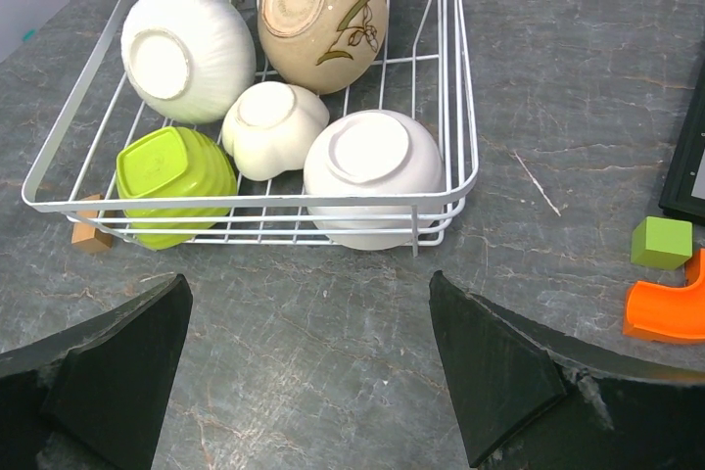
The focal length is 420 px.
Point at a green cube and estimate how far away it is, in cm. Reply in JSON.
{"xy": [662, 242], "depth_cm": 26.7}
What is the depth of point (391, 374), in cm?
29.3
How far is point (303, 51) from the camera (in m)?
0.345
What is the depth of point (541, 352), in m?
0.080
